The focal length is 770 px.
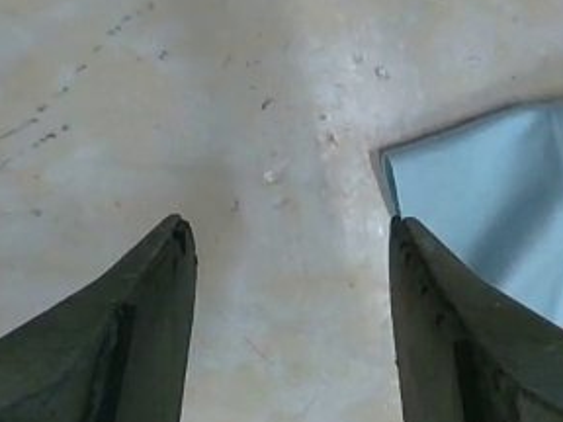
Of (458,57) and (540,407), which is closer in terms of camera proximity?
(540,407)

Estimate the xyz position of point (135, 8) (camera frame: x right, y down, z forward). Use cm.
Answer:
(-3.5, -4.9, 18.2)

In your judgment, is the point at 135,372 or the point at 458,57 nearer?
the point at 135,372

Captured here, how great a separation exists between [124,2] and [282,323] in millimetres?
91

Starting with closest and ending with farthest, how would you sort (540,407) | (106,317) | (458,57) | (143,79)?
(540,407)
(106,317)
(143,79)
(458,57)

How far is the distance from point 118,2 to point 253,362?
97 millimetres

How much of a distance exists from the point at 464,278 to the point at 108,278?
0.171 ft

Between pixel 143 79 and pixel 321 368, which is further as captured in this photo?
pixel 321 368

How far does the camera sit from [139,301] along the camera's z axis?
0.10 meters

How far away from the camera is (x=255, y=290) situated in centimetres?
20.0

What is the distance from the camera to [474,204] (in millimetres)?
208

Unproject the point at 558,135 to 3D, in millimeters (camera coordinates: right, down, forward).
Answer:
(75, -21, 206)

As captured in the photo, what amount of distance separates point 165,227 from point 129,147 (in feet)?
0.16

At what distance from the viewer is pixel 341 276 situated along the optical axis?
20.6 cm

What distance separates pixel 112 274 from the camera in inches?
4.56

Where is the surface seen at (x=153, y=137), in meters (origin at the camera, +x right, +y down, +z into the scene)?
(-0.032, -0.018, 0.188)

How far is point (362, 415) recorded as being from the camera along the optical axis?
8.37 inches

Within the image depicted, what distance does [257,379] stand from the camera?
0.20 metres

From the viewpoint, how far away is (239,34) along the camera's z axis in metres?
0.19

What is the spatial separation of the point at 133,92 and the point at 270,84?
3.5 centimetres

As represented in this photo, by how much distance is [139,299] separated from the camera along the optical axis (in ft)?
0.34

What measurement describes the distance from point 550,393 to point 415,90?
0.474 ft

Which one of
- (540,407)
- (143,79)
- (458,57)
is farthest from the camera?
(458,57)
